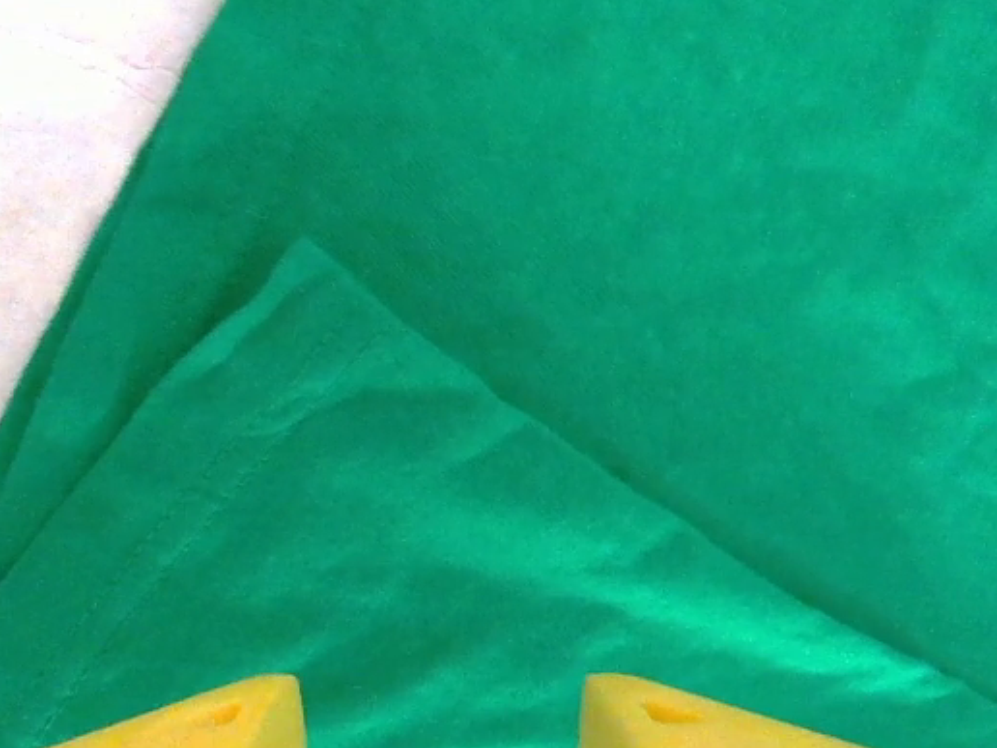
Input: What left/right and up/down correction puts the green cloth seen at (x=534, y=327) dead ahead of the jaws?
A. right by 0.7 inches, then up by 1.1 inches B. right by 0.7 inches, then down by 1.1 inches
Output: A. right by 0.7 inches, then up by 1.1 inches
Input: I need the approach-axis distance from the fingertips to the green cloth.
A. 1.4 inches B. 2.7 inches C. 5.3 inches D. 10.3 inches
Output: B. 2.7 inches
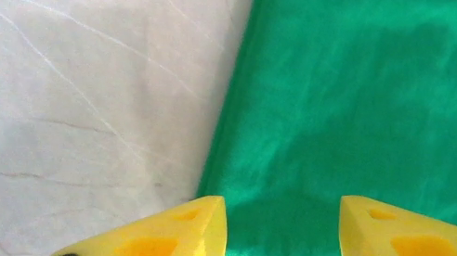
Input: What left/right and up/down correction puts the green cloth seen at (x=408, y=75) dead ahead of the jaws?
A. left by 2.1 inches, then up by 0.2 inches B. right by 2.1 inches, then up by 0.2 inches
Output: B. right by 2.1 inches, then up by 0.2 inches
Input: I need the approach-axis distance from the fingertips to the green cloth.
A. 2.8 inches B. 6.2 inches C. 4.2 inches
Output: A. 2.8 inches
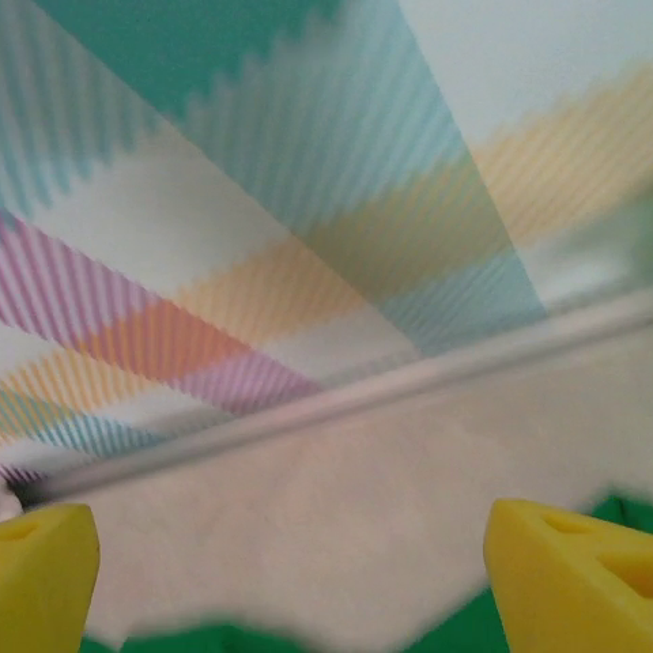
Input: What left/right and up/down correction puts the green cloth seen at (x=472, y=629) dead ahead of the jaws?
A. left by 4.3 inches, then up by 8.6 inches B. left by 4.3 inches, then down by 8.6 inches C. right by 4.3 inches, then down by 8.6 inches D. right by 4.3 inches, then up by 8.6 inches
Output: C. right by 4.3 inches, then down by 8.6 inches
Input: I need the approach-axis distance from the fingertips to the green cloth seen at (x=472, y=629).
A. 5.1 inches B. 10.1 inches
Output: A. 5.1 inches
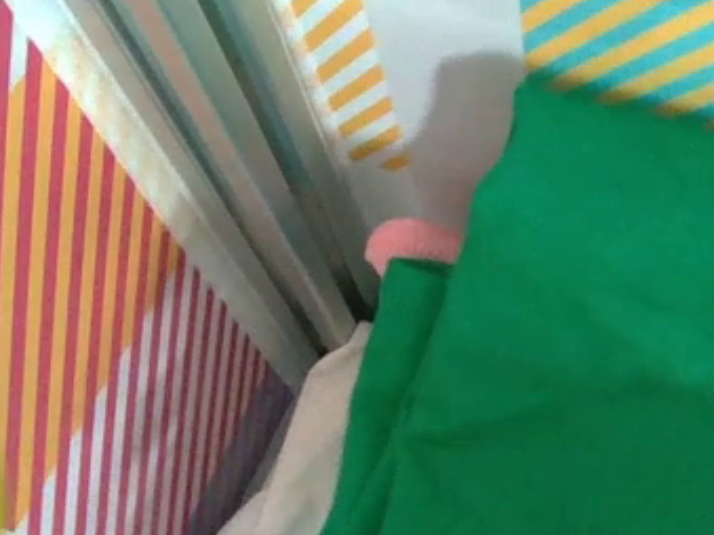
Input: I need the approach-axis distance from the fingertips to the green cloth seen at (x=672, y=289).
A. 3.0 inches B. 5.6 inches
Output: A. 3.0 inches
